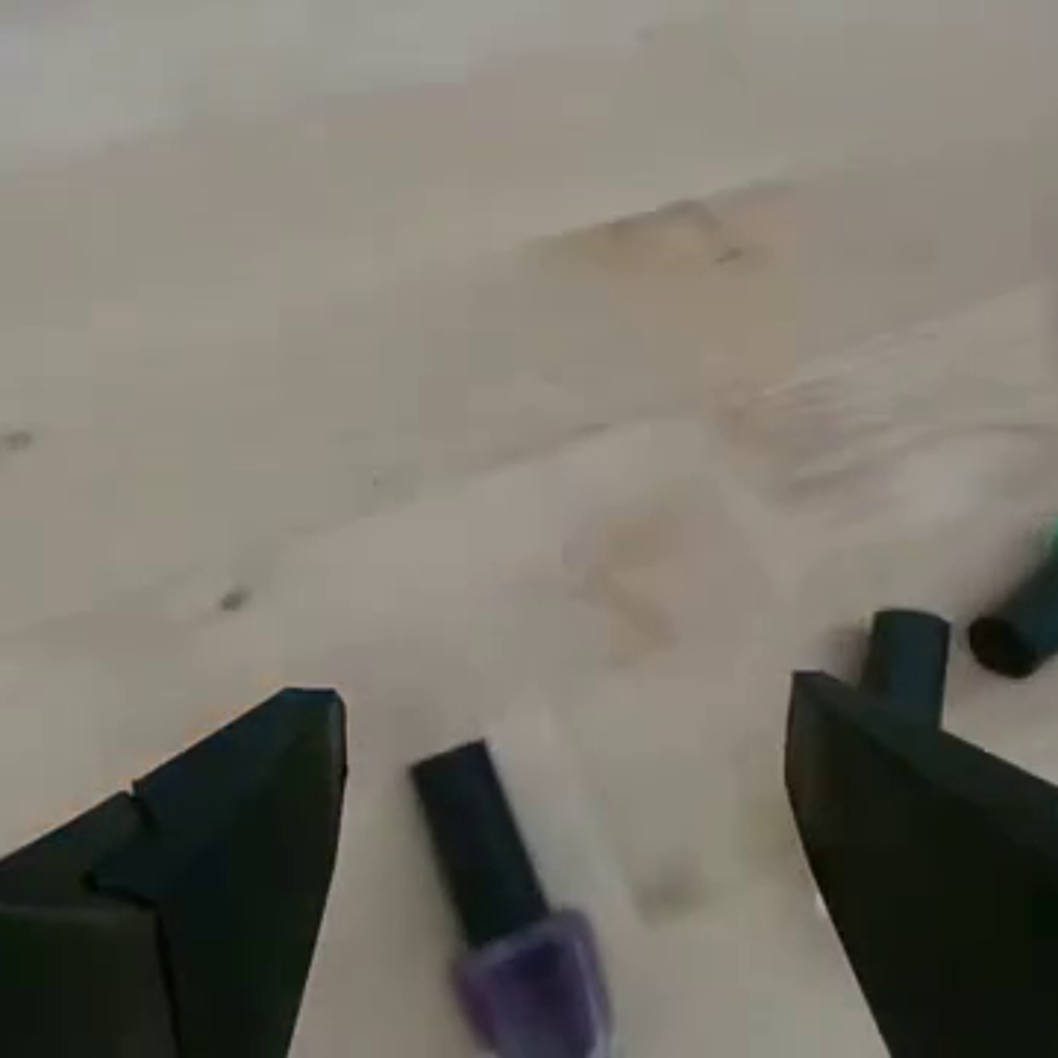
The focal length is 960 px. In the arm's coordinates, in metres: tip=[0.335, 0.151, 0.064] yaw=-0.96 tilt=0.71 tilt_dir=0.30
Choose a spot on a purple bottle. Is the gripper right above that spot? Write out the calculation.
Purple bottle: pixel (504, 918)
Going straight down, the gripper lands at: (439, 757)
Error right in the picture ≈ 0.010 m
Error up in the picture ≈ -0.027 m
Picture right, in the arm's axes = (cos(yaw), sin(yaw)) = (cos(-0.96), sin(-0.96)) = (0.574, -0.819)
Picture up, in the arm's axes = (-sin(yaw), cos(yaw)) = (0.819, 0.574)
Move = error right × picture right + error up × picture up = 0.010 × (0.574, -0.819) + (-0.027) × (0.819, 0.574) = (-0.016, -0.024) m
Target = tip + move = (0.335, 0.151) + (-0.016, -0.024) = (0.319, 0.127) m
Length of the move = √((-0.016)² + (-0.024)²) = 0.029 m
Lined up (within 0.02 m)? 0.029 ≥ 0.02, so no
